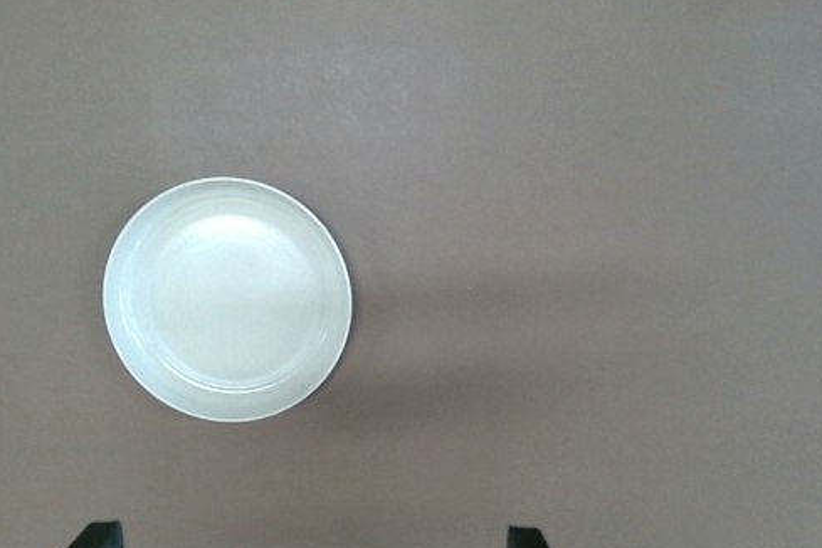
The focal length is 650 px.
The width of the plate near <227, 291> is 20 cm.
